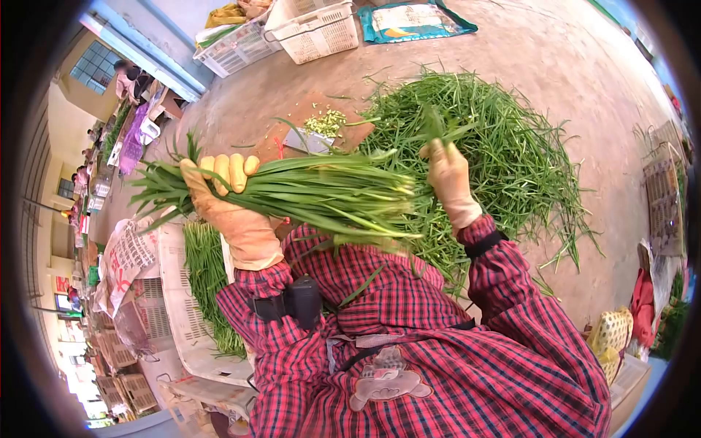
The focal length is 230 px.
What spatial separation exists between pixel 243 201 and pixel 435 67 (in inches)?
45.31

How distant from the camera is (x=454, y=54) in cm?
94.9

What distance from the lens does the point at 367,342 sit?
0.338 metres

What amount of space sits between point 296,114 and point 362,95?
42.5 centimetres

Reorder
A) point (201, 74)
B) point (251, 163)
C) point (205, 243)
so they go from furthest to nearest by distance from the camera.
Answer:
point (201, 74) > point (205, 243) > point (251, 163)

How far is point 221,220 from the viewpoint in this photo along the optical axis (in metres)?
0.220

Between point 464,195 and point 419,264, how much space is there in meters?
0.413

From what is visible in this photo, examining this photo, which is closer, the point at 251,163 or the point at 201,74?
the point at 251,163

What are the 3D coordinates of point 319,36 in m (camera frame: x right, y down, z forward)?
(-0.226, -1.011, 0.949)

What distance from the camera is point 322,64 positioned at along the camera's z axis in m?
1.104

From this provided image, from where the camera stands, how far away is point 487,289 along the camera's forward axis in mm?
292

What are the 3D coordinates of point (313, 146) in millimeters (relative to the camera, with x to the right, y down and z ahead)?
(-141, -214, 660)

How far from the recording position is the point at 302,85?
108.6cm

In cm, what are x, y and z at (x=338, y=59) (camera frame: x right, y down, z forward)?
(-12.3, -92.3, 108.7)

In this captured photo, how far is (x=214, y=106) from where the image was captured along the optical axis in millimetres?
1334

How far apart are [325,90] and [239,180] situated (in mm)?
1017

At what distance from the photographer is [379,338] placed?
33.5 centimetres

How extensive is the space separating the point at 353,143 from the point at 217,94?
5.055 feet

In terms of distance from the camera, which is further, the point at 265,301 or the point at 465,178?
the point at 465,178

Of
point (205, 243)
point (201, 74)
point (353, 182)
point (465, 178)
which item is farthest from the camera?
point (201, 74)

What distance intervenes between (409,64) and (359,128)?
655 millimetres

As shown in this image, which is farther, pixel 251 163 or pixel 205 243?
pixel 205 243

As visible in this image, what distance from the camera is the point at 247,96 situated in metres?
1.212
